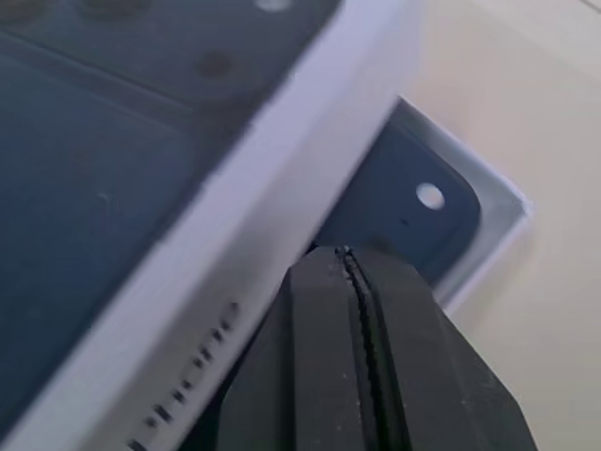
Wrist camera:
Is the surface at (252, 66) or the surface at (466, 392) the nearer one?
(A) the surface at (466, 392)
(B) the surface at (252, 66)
A
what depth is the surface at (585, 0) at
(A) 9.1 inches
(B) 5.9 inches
A
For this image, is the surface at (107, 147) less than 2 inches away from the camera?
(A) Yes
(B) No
B
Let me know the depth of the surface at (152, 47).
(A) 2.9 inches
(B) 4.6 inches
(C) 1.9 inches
B
